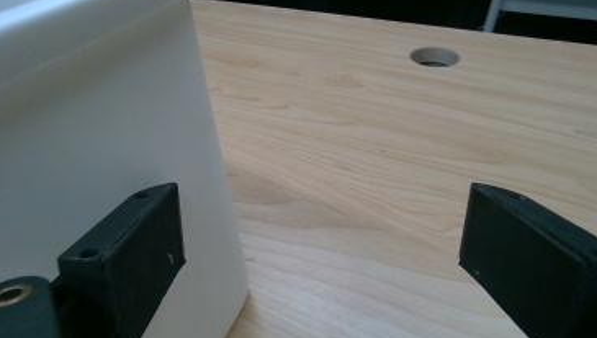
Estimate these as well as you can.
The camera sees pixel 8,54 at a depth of 6.0 cm.
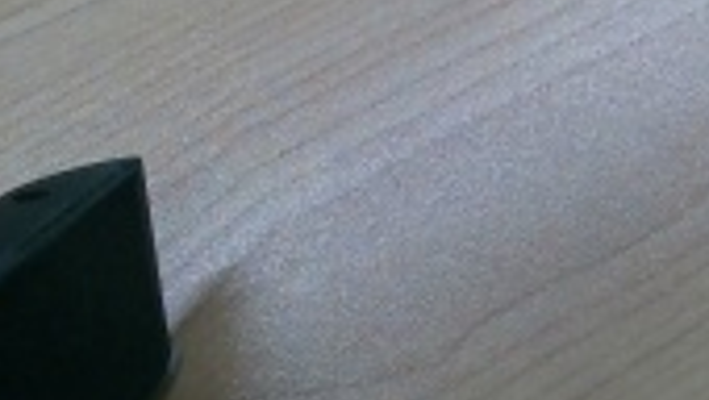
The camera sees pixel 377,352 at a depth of 11.6 cm.
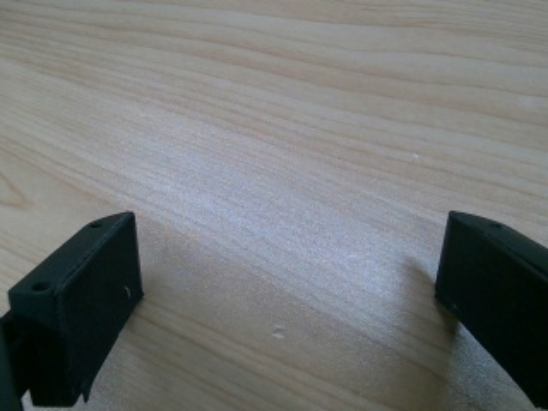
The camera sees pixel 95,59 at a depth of 14.5 cm.
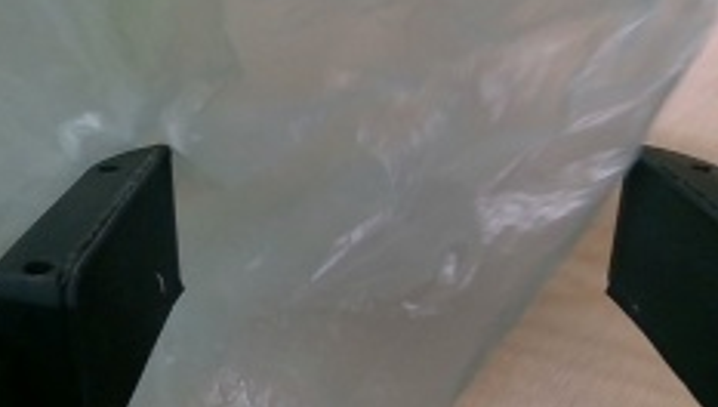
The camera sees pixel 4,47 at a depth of 16.1 cm.
